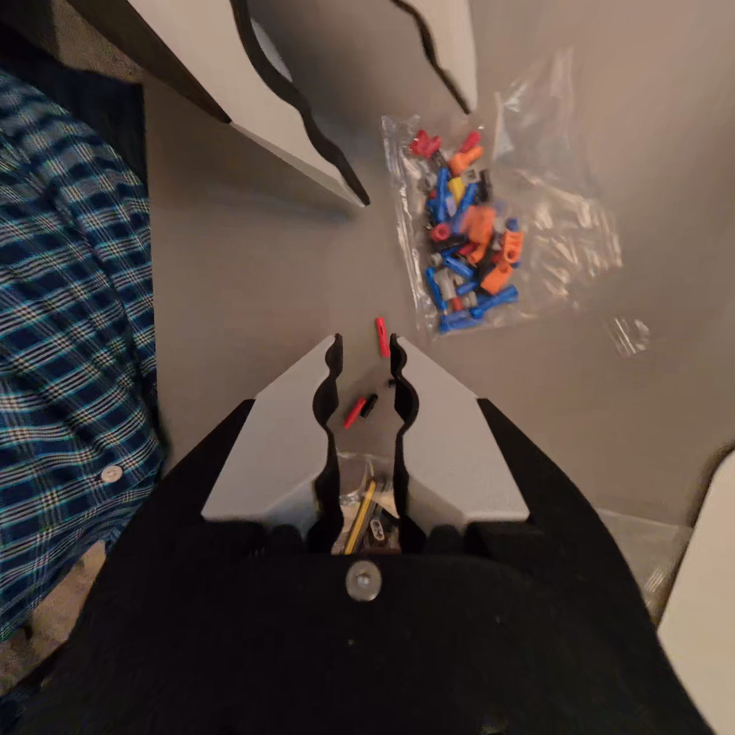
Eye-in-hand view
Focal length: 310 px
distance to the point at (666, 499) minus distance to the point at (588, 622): 11.6 cm.
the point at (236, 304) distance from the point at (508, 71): 19.2 cm.
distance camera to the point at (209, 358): 22.0 cm.
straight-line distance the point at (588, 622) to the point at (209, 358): 23.1 cm.
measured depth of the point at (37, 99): 21.3 cm.
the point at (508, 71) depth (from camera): 14.5 cm.
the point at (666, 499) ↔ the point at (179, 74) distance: 28.4 cm.
